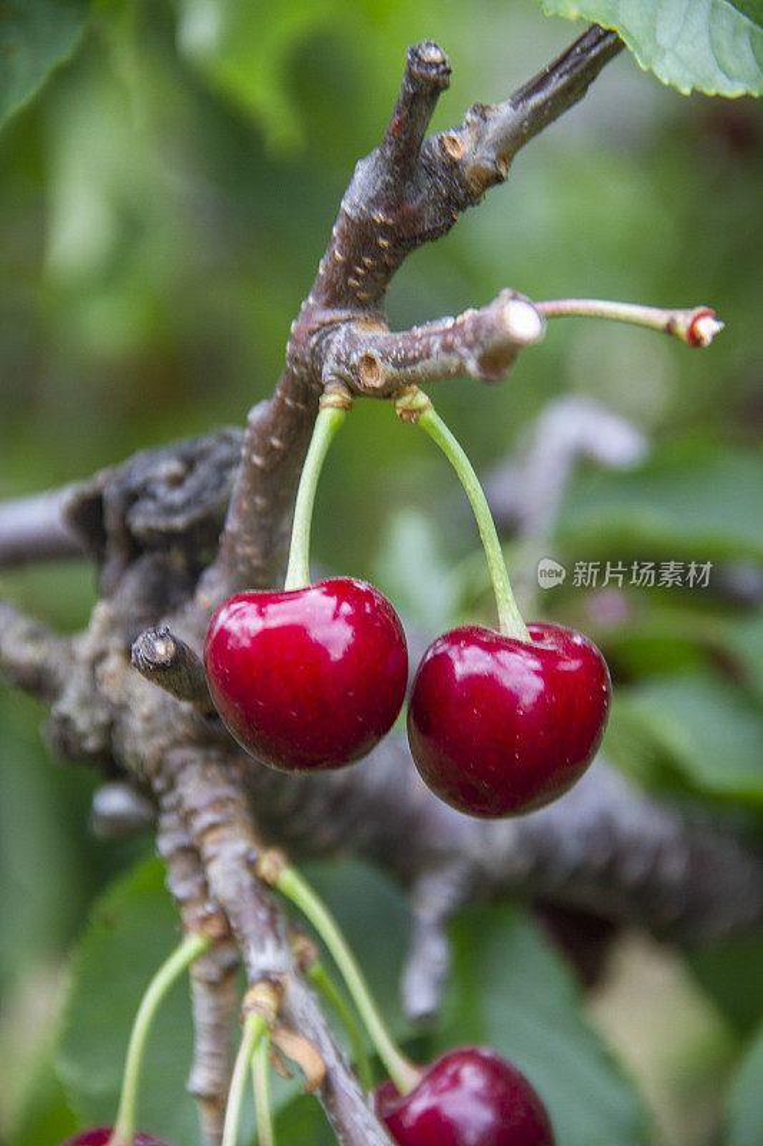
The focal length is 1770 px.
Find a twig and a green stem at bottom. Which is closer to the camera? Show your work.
Twig: at (365, 275), depth: about 21.6 cm
Green stem at bottom: at (350, 976), depth: about 24.3 cm
Depths: 21.6 < 24.3
Answer: twig
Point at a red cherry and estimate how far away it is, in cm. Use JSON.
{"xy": [507, 716], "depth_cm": 21.2}
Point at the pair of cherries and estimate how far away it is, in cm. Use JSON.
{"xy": [360, 686], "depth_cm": 20.6}
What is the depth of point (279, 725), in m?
0.21
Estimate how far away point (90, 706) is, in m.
0.27
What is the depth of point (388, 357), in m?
0.20
